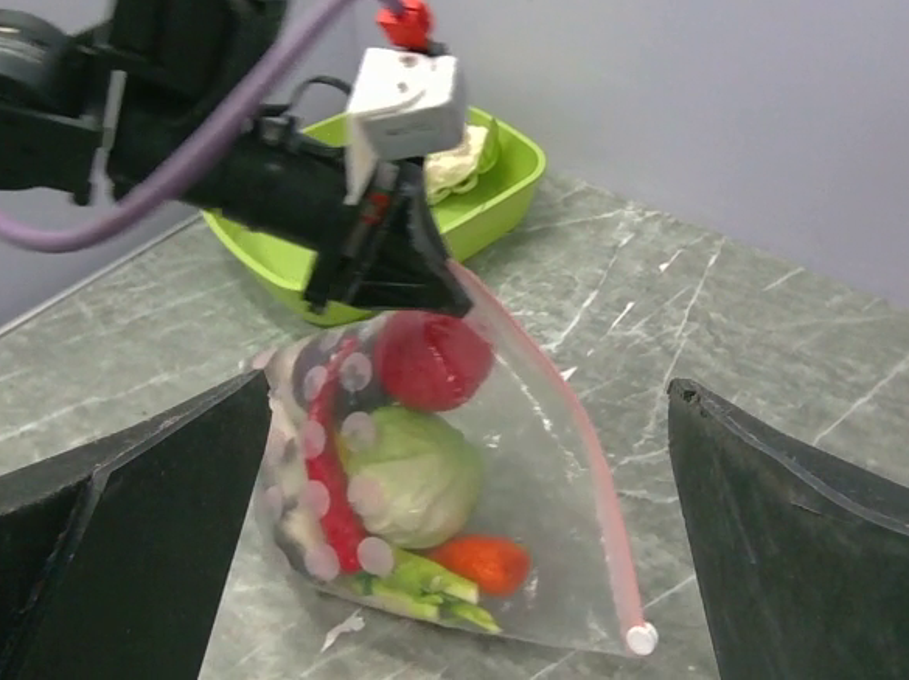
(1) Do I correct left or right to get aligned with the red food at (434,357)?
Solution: The answer is left.
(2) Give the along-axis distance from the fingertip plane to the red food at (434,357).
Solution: 6.6 inches in the pointing direction.
